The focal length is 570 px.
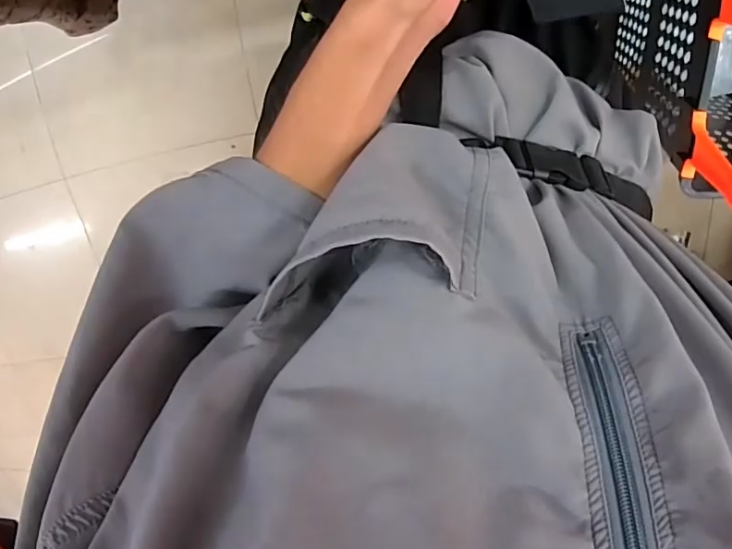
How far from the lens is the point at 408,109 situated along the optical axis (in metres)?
0.316

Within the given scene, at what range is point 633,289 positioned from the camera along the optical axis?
0.228 meters

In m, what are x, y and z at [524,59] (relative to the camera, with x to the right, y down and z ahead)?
(0.092, -0.132, 0.320)

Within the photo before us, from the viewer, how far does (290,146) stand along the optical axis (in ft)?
0.922

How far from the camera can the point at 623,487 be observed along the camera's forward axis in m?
0.172

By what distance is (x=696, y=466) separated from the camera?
0.534ft

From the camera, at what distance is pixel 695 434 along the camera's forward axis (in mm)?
169

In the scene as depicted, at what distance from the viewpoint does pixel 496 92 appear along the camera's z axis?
31.1 centimetres

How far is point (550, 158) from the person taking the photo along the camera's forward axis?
32.1cm

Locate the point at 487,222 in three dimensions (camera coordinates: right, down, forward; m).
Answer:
(0.054, -0.024, 0.252)

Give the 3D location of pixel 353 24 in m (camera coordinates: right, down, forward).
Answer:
(-0.010, -0.112, 0.241)

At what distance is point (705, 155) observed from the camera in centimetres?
66.4
